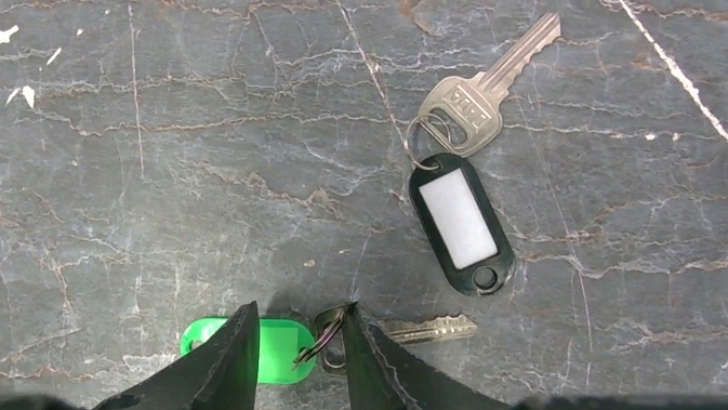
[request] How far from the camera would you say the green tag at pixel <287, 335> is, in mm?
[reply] 154 mm
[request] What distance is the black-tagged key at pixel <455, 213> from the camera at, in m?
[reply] 0.149 m
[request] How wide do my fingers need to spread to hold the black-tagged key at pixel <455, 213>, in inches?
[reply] 0.8 in
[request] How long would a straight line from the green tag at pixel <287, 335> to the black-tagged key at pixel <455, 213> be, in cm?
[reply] 6.7 cm
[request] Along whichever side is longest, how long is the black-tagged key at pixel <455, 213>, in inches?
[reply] 1.9 in
